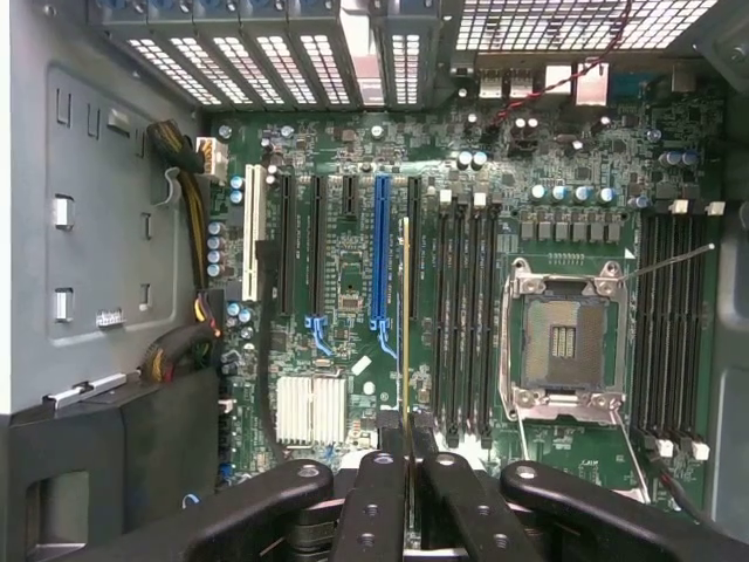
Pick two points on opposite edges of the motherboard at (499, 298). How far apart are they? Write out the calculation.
Actual size ≈ 30.7 cm
Opposite edges: (226, 298), (714, 298)
Apparent size = 714 - 226 = 488 px
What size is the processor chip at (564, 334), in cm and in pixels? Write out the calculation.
Actual size ≈ 5.8 cm
Opposite edges: (562, 389), (566, 297)
Apparent size = √((566 - 562)² + (389 - 297)²) = 92 px
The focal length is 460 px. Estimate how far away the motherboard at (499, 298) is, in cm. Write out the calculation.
Depth = focal length · actual size / apparent size = 460 · 30.7 / 488 = 28.9 cm
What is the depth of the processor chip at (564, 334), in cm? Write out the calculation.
Depth = focal length · actual size / apparent size = 460 · 5.8 / 92 = 29.0 cm
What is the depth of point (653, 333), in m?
0.283
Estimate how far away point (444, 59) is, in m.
0.262
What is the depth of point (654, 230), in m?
0.281
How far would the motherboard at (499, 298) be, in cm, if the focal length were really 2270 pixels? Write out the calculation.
Depth = focal length · actual size / apparent size = 2270 · 30.7 / 488 = 142.8 cm
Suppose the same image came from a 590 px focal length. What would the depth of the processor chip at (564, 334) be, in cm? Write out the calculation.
Depth = focal length · actual size / apparent size = 590 · 5.8 / 92 = 37.2 cm
